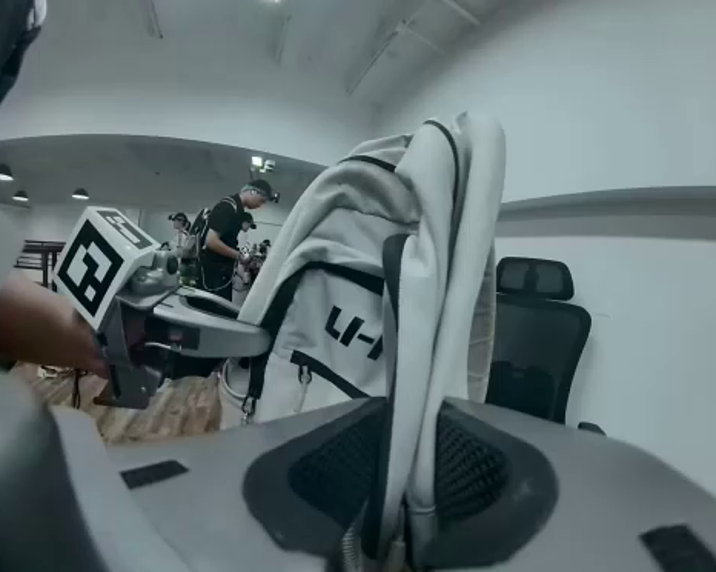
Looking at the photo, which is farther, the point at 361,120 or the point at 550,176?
the point at 361,120

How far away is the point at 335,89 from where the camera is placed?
7.023 feet

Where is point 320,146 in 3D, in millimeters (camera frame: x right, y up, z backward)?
(-438, 1419, -2212)

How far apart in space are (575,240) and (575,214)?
0.400 ft

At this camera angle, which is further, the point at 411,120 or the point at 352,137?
the point at 352,137

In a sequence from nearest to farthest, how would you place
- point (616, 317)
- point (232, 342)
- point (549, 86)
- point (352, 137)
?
1. point (232, 342)
2. point (616, 317)
3. point (549, 86)
4. point (352, 137)

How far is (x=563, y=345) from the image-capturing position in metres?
0.660

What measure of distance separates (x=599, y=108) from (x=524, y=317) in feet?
3.103

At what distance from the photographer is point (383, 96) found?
7.244ft

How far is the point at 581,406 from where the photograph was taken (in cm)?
63.8

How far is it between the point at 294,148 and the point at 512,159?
2.000m

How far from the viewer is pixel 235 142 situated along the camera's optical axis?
188.1cm

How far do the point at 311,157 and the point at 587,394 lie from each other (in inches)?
108.65

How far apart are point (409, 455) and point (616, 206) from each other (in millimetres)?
1150

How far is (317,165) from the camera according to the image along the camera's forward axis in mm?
2278

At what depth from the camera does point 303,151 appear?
2157 millimetres

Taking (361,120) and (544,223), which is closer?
(544,223)

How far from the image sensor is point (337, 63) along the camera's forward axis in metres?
1.927

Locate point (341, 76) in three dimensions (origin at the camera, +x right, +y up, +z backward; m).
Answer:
(-0.304, 2.352, -2.109)

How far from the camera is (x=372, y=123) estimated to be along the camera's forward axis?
2.395 meters

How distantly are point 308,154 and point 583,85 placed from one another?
89.52 inches

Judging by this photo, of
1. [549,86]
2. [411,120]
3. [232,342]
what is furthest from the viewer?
[411,120]

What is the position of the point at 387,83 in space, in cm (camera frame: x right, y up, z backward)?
(21.8, 218.3, -200.7)
